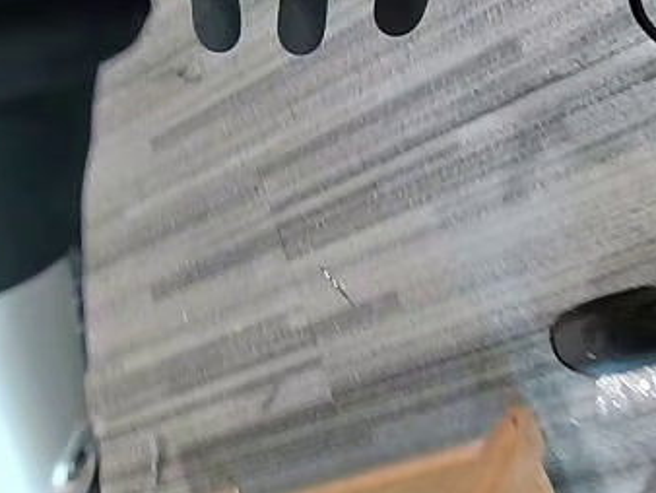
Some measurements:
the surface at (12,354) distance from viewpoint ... 3.0in.
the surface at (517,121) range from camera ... 23.5in.
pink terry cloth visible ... False.
